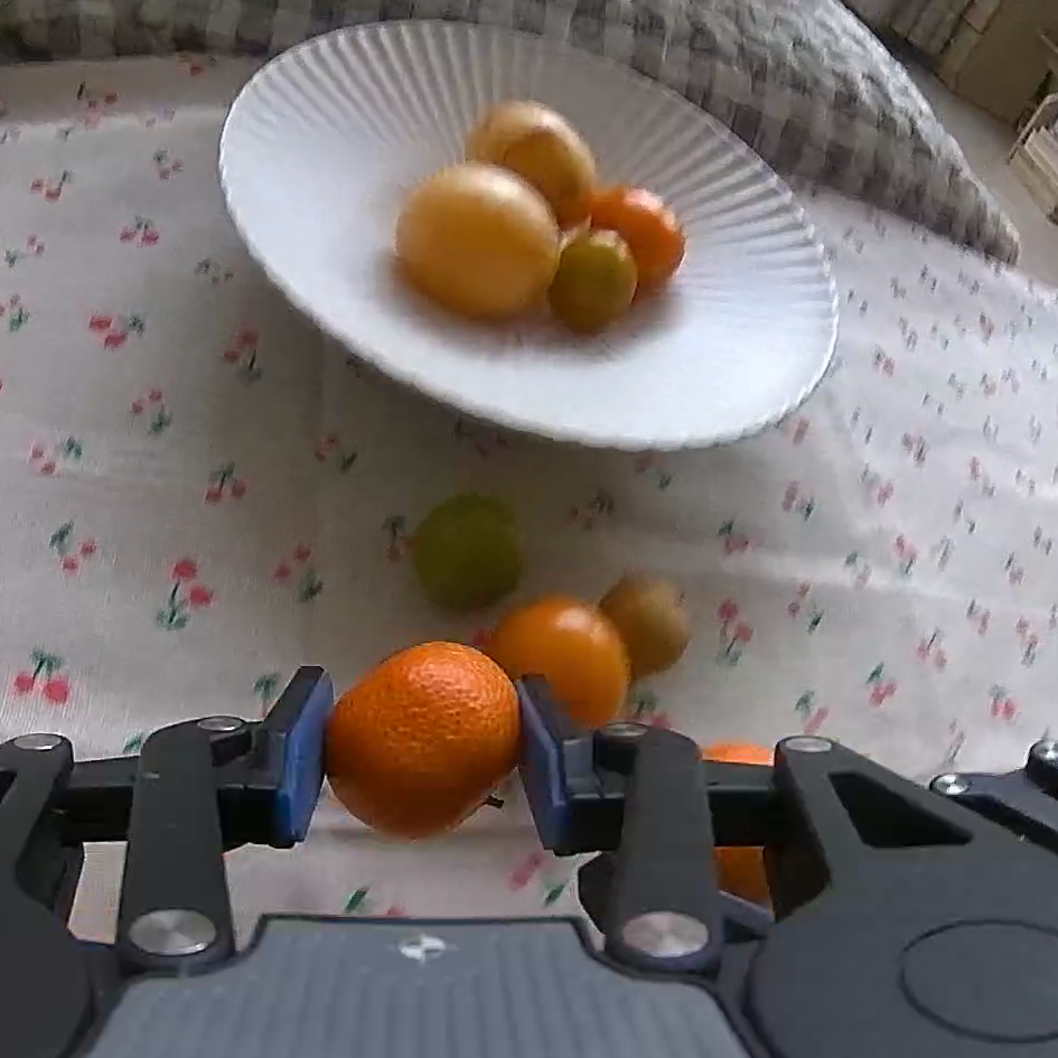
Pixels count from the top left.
The green fruit located at <469, 551> is approximately 0.027 m in width.
Of the orange fruit located at <564, 657> and the white ribbed plate, the more distant from the viewpoint is the white ribbed plate.
Out of the green fruit located at <469, 551> and the orange mandarin, closest to the camera is the orange mandarin.
